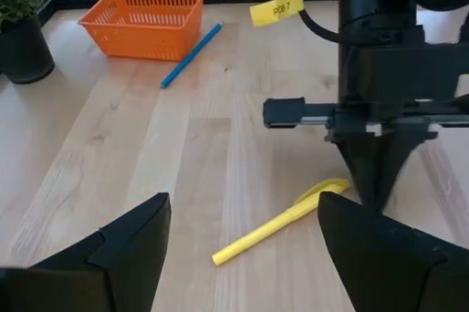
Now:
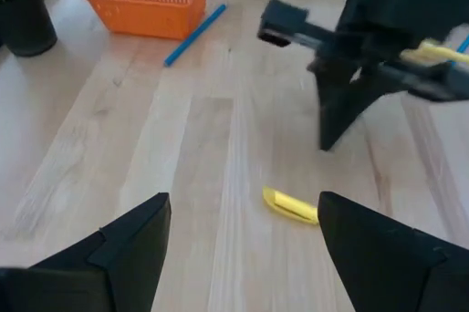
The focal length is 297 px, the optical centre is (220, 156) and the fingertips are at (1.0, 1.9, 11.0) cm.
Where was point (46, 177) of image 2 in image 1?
[42, 205]
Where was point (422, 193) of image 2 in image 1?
[431, 212]
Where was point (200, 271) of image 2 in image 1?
[202, 298]
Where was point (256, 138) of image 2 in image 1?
[256, 158]
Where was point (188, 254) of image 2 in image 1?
[189, 281]
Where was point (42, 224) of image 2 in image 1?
[38, 256]
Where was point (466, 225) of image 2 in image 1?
out of view
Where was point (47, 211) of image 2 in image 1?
[44, 240]
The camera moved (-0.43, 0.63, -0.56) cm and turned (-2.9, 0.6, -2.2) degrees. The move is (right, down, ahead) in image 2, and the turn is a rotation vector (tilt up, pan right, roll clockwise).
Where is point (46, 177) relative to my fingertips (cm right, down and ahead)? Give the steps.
In image 1: (42, 205)
Lens distortion: small
Corrected for the turn = (42, 205) rotated by (2.9, -0.6, 2.2) degrees = (37, 183)
Disparity in x = 37 - 46 = -9 px, too small to triangulate
Estimated depth ~ 29.1 cm
Right of the camera ~ -17.3 cm
Down from the camera ~ 2.1 cm
From the fingertips = (right, down, depth) - fingertips = (-17.3, 2.1, 29.1) - (1.0, 1.9, 11.0) = (-18.3, 0.2, 18.1) cm
Between the fingers? no
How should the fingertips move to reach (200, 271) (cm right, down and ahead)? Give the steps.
In image 1: (202, 298)
Lens distortion: small, but the shift is too small to rely on once the turn is undone
Estimated depth ~ 23.2 cm
Right of the camera = (x - centre x) * depth / focal length = (200 - 220) * 23.2 / 297 = -1.6 cm
Down from the camera = (y - centre y) * depth / focal length = (271 - 156) * 23.2 / 297 = 9.0 cm
From the fingertips = (right, down, depth) - fingertips = (-1.6, 9.0, 23.2) - (1.0, 1.9, 11.0) = (-2.6, 7.1, 12.2) cm
Between the fingers? no
